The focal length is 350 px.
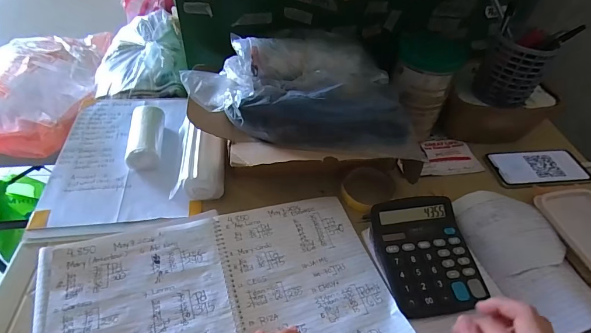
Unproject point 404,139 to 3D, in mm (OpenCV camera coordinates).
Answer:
(152, -37, 487)

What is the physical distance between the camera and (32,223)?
45.5cm

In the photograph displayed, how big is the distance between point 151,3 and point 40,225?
726 millimetres

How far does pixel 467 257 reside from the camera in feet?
1.463

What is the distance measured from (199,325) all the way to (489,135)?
570mm

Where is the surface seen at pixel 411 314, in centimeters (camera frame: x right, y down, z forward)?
(13.4, 17.1, 40.3)

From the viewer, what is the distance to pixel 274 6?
1.872 feet

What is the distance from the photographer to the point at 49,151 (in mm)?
638

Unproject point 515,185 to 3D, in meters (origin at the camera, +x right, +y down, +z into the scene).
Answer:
(0.351, 0.030, 0.555)

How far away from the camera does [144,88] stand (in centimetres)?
68.8

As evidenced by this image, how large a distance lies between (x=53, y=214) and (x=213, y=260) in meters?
0.235

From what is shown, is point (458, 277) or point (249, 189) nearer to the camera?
point (458, 277)

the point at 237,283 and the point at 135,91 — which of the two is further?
the point at 135,91

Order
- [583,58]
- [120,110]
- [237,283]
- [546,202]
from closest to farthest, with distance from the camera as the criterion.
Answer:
1. [237,283]
2. [546,202]
3. [120,110]
4. [583,58]

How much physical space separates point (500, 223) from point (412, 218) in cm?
11.5

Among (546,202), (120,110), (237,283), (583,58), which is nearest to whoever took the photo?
(237,283)

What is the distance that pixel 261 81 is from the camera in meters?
0.496

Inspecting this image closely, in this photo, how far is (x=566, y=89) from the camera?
3.638 ft

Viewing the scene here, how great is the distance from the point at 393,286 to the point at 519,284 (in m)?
0.153

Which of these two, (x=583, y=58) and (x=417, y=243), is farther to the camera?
(x=583, y=58)

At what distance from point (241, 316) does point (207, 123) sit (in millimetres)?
261

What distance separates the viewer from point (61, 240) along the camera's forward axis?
1.470 ft

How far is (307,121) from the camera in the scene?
0.472 m
